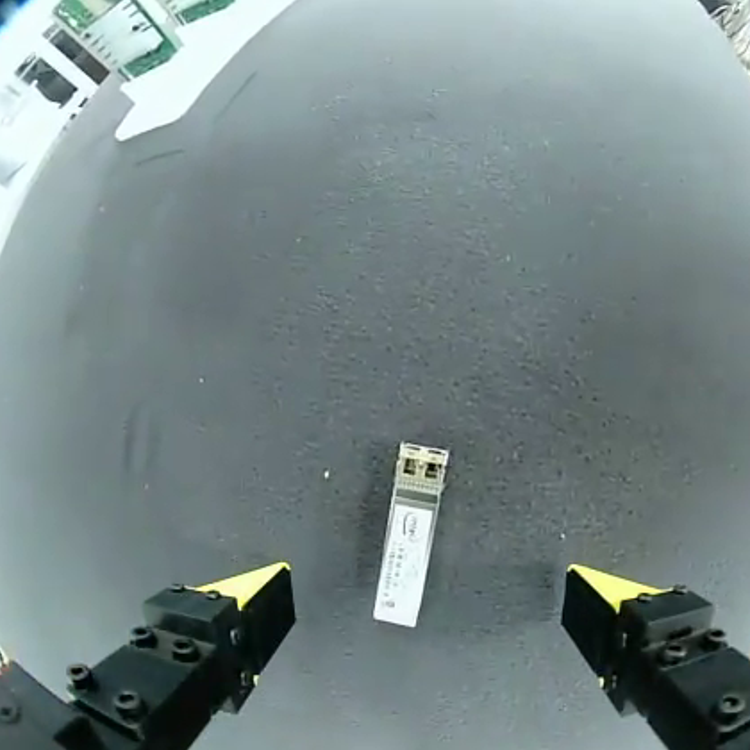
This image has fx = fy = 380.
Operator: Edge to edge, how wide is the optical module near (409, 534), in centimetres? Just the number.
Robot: 1.4
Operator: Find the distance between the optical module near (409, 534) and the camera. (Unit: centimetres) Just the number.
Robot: 10.4
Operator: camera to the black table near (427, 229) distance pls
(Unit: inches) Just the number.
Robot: 4.5
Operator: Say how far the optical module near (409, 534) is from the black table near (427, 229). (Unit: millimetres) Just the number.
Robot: 98
